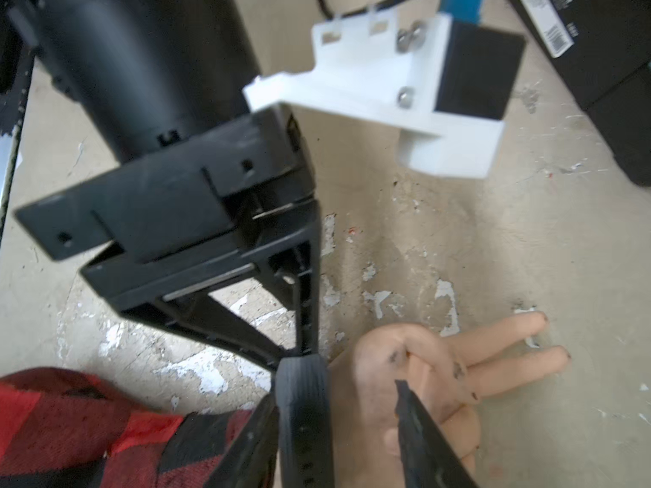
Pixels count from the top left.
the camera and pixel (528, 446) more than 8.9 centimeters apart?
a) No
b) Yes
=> b) Yes
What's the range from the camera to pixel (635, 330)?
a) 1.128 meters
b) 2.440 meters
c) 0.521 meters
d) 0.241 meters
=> d) 0.241 meters
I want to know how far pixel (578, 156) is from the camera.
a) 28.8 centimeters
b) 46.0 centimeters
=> a) 28.8 centimeters
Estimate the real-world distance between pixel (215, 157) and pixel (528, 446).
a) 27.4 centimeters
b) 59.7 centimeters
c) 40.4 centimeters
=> a) 27.4 centimeters
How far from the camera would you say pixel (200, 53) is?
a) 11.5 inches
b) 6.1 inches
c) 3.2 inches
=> c) 3.2 inches
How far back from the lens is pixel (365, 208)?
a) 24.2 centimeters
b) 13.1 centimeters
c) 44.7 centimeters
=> a) 24.2 centimeters
